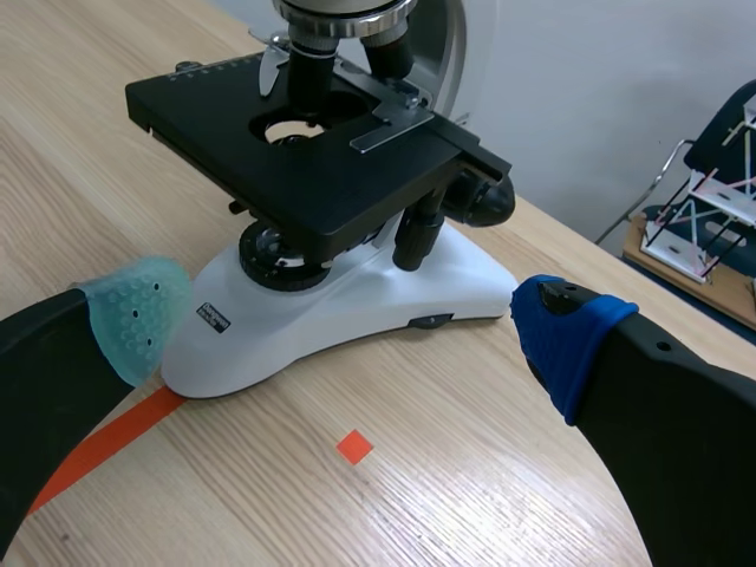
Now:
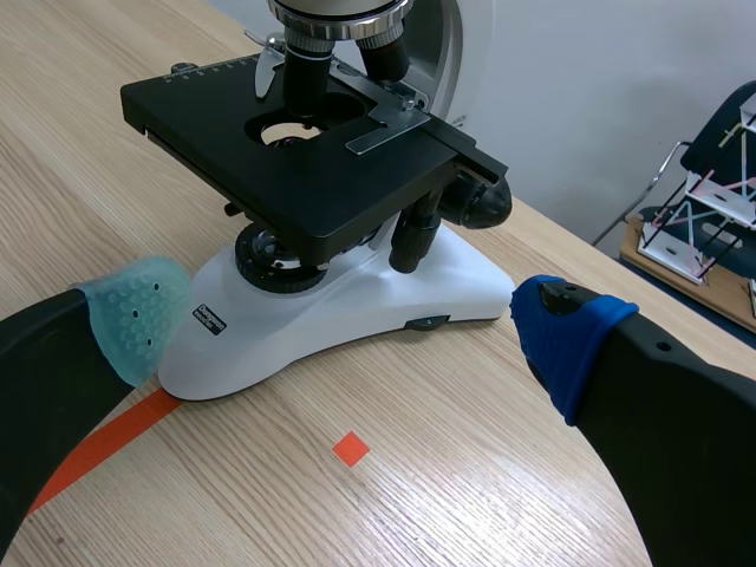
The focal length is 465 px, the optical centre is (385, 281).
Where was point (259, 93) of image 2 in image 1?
[263, 92]
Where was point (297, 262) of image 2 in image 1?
[300, 260]
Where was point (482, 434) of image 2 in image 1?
[485, 432]
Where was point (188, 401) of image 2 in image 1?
[192, 398]
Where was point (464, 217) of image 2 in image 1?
[468, 216]
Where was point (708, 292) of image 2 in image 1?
[711, 291]
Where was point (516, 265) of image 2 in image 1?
[519, 263]
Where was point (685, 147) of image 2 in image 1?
[689, 145]
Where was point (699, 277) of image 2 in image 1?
[703, 275]
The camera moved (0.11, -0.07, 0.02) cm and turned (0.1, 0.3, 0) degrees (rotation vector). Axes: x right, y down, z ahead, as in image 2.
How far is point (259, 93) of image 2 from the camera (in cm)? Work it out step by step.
Match in image 1: (263, 92)
Lens distortion: small
With the camera's turn undone = (263, 92) rotated by (-0.1, -0.3, 0) degrees = (260, 93)
Shift in x = 260 - 259 = 1 px, too small to triangulate
Depth ≈ 24.3 cm
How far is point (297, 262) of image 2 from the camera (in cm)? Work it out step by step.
Match in image 1: (300, 260)
Lens distortion: small
With the camera's turn undone = (300, 260) rotated by (-0.1, -0.3, 0) degrees = (297, 261)
Shift in y = 261 - 262 = -1 px, too small to triangulate
Depth ≈ 30.8 cm
